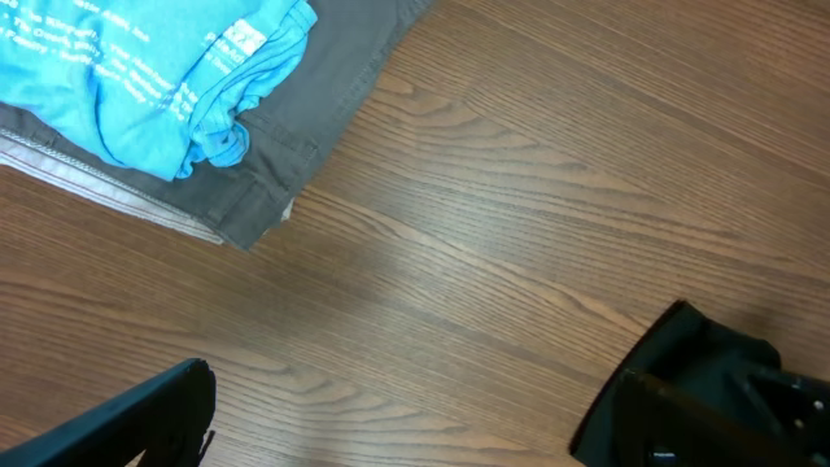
Relative to where the gripper currently aims, the light blue garment at pixel 136,73 lies seven inches to the left and two inches up.
Relative to the jaws, the side-to-side position of the grey garment at pixel 235,199 is five inches to the left.
Counting only the direction the gripper points, the light blue garment at pixel 136,73 is ahead of the jaw tips by nine inches.
